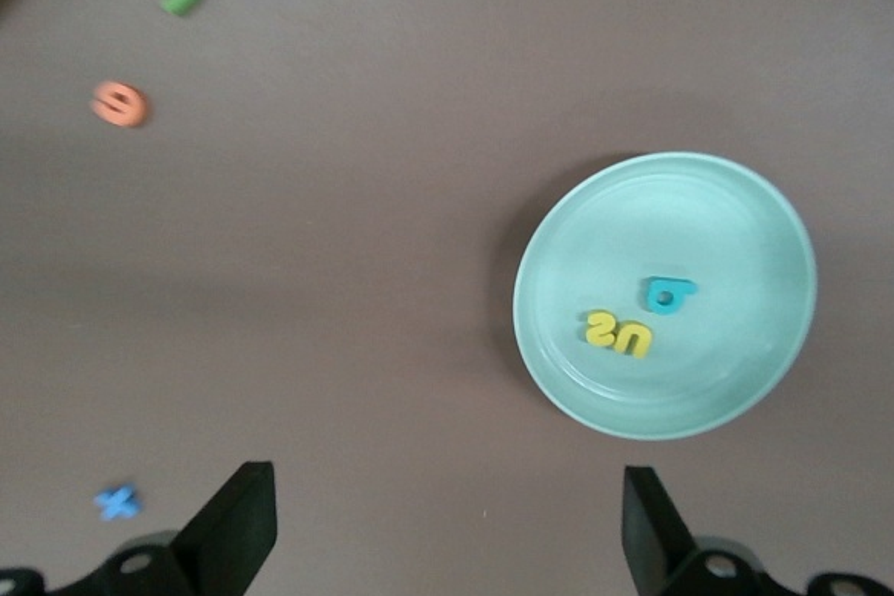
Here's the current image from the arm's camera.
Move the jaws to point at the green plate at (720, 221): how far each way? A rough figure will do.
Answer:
Right: 16 cm / up: 6 cm.
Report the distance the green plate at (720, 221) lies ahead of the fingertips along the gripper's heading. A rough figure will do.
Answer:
23 cm.
